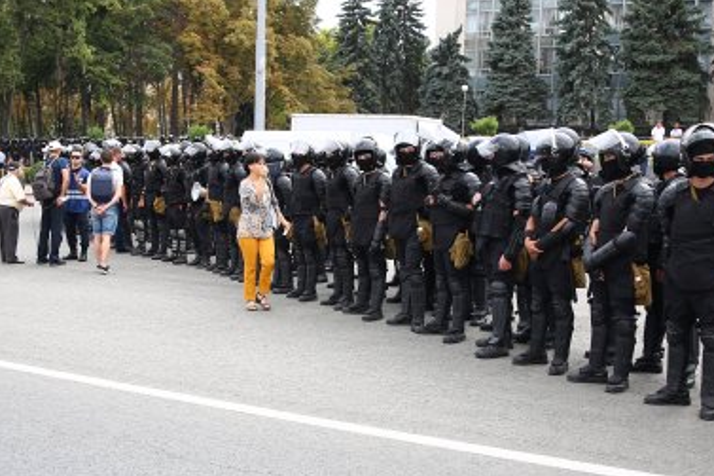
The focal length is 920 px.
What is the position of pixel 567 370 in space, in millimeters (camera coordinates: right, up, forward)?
(1870, -1196, 8379)

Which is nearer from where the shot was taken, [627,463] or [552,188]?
[627,463]

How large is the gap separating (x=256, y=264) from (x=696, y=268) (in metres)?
5.99

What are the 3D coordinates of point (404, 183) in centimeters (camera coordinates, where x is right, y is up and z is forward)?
(52, 61, 1046)

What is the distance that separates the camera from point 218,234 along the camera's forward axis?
15.3 m

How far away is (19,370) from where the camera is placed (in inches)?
299

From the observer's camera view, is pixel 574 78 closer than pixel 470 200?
No

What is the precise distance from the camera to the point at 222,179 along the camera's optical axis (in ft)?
48.6

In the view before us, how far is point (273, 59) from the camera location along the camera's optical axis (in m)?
58.3

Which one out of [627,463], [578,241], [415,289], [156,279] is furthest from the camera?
[156,279]

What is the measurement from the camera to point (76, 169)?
16125mm

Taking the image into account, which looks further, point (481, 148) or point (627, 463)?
point (481, 148)

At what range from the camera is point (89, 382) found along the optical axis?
7239 millimetres

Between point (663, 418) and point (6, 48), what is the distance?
46760 mm

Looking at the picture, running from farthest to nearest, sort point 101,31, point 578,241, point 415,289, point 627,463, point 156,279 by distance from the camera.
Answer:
point 101,31 → point 156,279 → point 415,289 → point 578,241 → point 627,463

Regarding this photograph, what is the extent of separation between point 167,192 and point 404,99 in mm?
64843

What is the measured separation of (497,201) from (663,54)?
185 feet

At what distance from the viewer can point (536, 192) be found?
8.93 m

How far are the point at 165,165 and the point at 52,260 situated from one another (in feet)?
9.38

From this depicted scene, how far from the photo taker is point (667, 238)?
739cm

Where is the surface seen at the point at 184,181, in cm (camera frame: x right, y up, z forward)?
(-312, 102, 1648)

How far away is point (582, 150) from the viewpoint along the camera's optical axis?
33.1 feet

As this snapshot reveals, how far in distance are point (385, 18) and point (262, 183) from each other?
70598 mm
